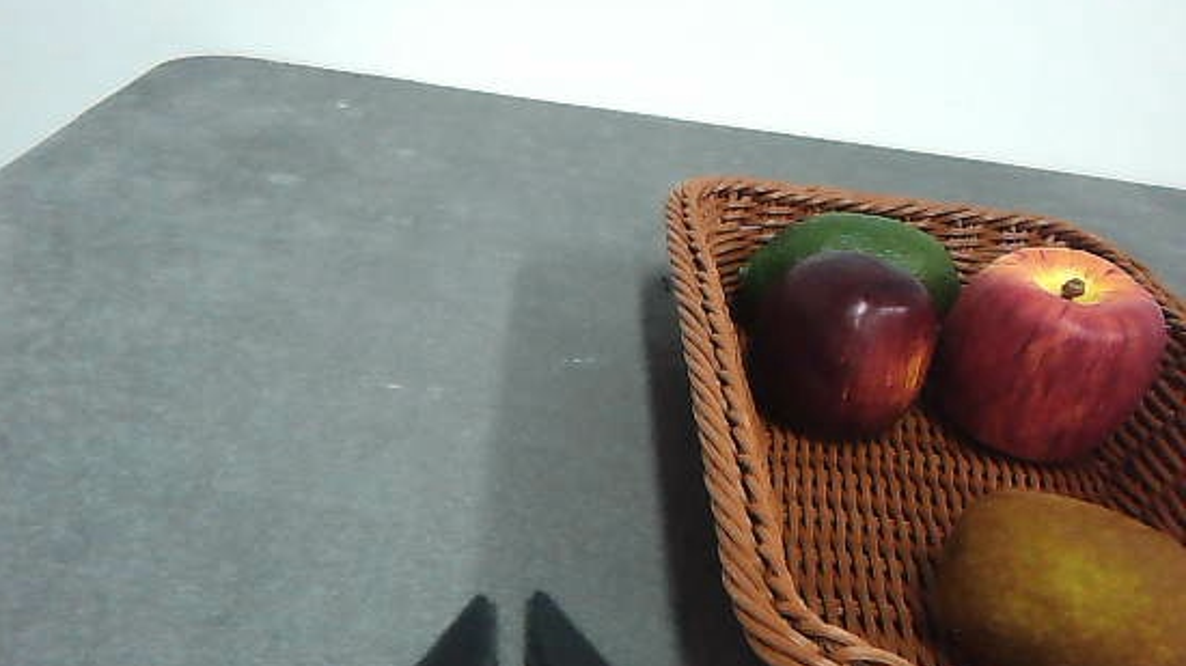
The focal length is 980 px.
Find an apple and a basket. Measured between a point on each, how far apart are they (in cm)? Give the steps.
Apple: pixel (1053, 339), depth ~ 32.8 cm
Basket: pixel (833, 529), depth ~ 32.4 cm
Gap in the image plane ~ 9.7 cm
Depth gap = 32.8 - 32.4 = 0.4 cm
Straight-line distance = sqrt(gap in the image plane**2 + depth gap**2) = sqrt(9.7**2 + 0.4**2) = 9.7 cm
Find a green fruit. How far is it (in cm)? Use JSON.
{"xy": [1059, 593], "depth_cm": 24.7}
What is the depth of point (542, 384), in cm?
38.3
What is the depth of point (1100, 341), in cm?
32.5
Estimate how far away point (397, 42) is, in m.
0.68
